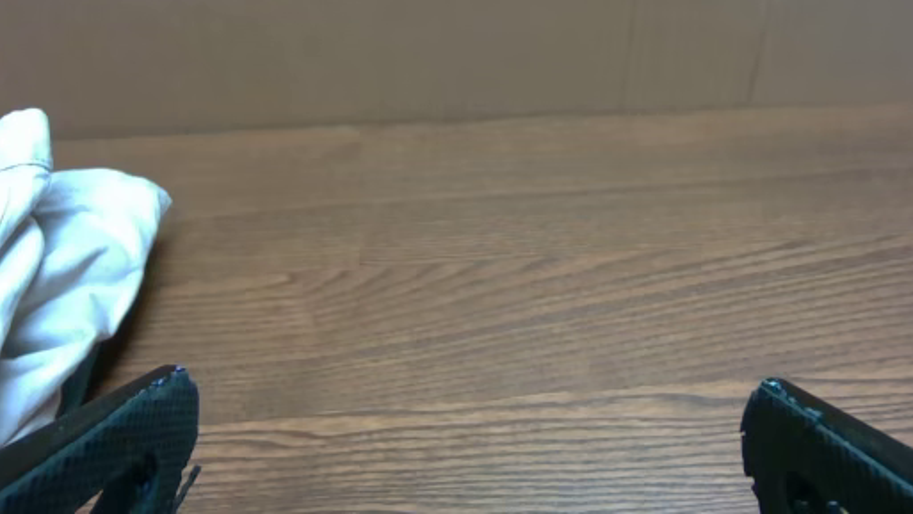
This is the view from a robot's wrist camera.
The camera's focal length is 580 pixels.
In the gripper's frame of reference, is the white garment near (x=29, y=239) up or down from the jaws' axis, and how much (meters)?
Move the gripper 0.076 m down.
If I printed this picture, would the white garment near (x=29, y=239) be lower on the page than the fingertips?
No.
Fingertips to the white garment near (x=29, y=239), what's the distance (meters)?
The white garment near (x=29, y=239) is 0.299 m away.
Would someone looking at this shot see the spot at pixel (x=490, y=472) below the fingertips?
Yes.
